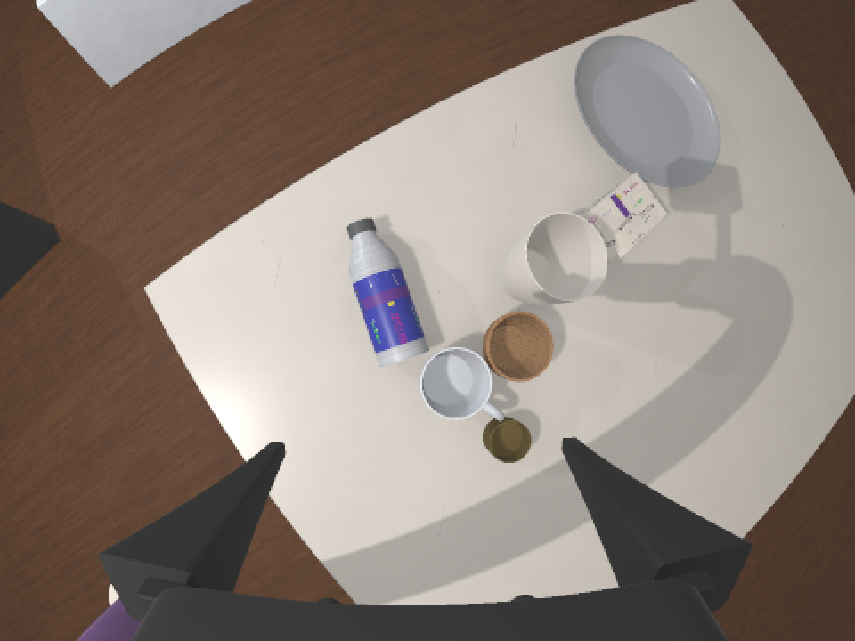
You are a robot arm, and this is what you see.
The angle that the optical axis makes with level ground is 83°.
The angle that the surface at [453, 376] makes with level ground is 0°.
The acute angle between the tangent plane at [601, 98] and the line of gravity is 88°.
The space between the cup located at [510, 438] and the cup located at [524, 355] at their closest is 0.043 m.
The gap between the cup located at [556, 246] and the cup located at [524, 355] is 0.010 m.
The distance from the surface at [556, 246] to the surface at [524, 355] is 0.127 m.
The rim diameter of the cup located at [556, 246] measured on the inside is 0.081 m.
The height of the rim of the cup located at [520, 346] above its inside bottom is 0.047 m.
